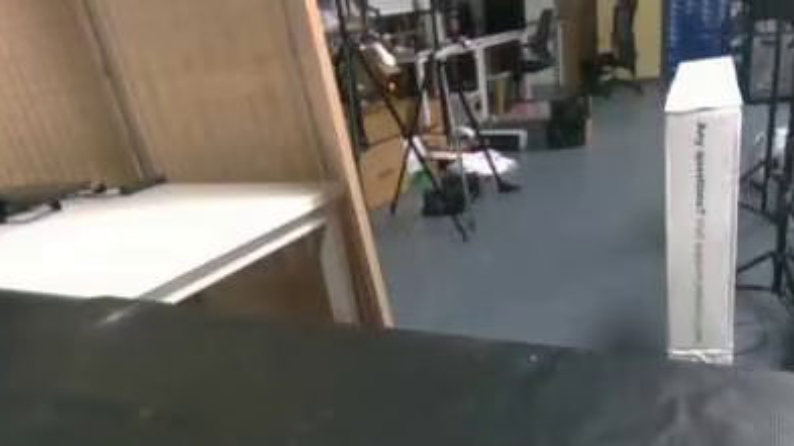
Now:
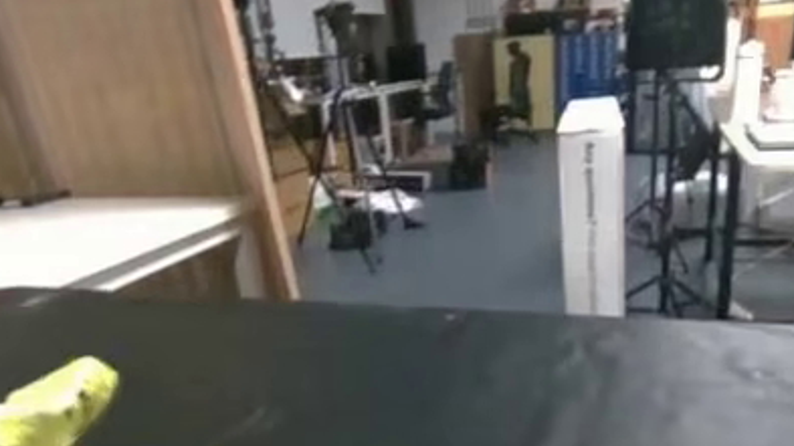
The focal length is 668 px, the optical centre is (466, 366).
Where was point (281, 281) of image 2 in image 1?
[366, 272]
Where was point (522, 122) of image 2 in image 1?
[626, 71]
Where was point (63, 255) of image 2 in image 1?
[151, 255]
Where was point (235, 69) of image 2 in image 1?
[317, 54]
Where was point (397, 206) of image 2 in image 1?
[491, 168]
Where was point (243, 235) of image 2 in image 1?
[328, 223]
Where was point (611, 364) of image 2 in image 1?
[716, 430]
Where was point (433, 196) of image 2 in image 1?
[529, 156]
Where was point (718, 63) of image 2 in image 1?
out of view
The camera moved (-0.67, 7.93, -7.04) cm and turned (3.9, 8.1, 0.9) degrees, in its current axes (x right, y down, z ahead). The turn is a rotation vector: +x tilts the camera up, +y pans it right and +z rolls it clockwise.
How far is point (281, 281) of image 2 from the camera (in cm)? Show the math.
Match in image 1: (366, 272)
Lens distortion: small
Corrected for the turn = (366, 272) rotated by (-3.9, -8.1, -0.9) degrees = (267, 318)
Shift in y = 318 - 281 = 37 px
Pixels from centre = 318 - 366 = -48 px
Depth = (focal length · move down - pixels from centre · move ahead) / shift = (668 · 7.93 - (-48) · (-7.04)) / 37 = (5297.24 - 337.92) / 37 = 4959.32 / 37 = 134.0 cm
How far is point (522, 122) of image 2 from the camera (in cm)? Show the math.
Match in image 1: (626, 71)
Lens distortion: small
Corrected for the turn = (626, 71) rotated by (-3.9, -8.1, -0.9) degrees = (522, 128)
Shift in y = 128 - 122 = 6 px, too small to triangulate
Depth by eye ≈ 615.5 cm
